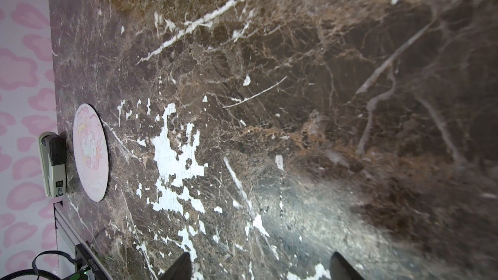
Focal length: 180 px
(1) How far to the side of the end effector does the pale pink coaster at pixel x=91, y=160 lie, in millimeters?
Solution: 329 mm left
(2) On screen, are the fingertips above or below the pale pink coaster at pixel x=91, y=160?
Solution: Below
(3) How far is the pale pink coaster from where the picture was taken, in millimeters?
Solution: Approximately 355 mm
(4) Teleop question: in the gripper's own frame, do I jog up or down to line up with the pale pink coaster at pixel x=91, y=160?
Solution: Down
